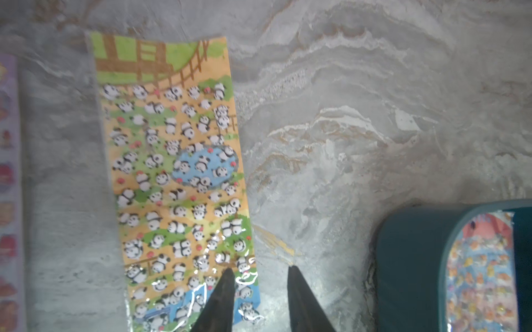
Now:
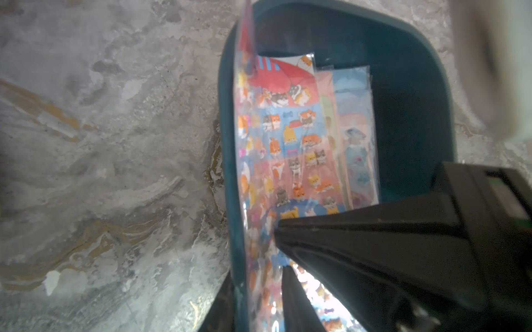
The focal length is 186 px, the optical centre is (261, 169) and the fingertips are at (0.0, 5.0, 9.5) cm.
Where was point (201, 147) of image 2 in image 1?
[361, 263]
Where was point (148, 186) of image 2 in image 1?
[328, 294]
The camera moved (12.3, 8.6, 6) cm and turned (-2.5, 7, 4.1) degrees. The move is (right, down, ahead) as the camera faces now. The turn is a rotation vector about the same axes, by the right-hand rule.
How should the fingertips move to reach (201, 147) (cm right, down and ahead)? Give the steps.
In image 1: (361, 263)
Lens distortion: small
Without the rotation = (361, 263) rotated by (2.5, -7, -4.1) degrees = (337, 242)
Parallax in x = 337 - 201 = 136 px
Pixels from centre = 337 - 261 = 76 px
Depth = (focal length * move right - pixels from centre * move ahead) / parallax = (186 * 12.3 - 76 * 6) / 136 = (2287.8 - 456) / 136 = 1831.8 / 136 = 13.5 cm
Right of the camera = (x - centre x) * depth / focal length = (201 - 261) * 13.5 / 186 = -4.4 cm
Down from the camera = (y - centre y) * depth / focal length = (147 - 169) * 13.5 / 186 = -1.6 cm
Offset = (right, down, depth) - fingertips = (-4.4, -1.6, 13.5) - (0.0, 5.0, 9.5) = (-4.4, -6.6, 4.0) cm
Between the fingers? no
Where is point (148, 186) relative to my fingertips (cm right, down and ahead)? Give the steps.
In image 1: (328, 294)
Lens distortion: small
Without the rotation = (328, 294) rotated by (2.5, -7, -4.1) degrees = (310, 274)
Parallax in x = 310 - 148 = 162 px
Pixels from centre = 310 - 261 = 49 px
Depth = (focal length * move right - pixels from centre * move ahead) / parallax = (186 * 12.3 - 49 * 6) / 162 = (2287.8 - 294) / 162 = 1993.8 / 162 = 12.3 cm
Right of the camera = (x - centre x) * depth / focal length = (148 - 261) * 12.3 / 186 = -7.5 cm
Down from the camera = (y - centre y) * depth / focal length = (186 - 169) * 12.3 / 186 = 1.1 cm
Offset = (right, down, depth) - fingertips = (-7.5, 1.1, 12.3) - (0.0, 5.0, 9.5) = (-7.5, -3.9, 2.8) cm
Between the fingers? no
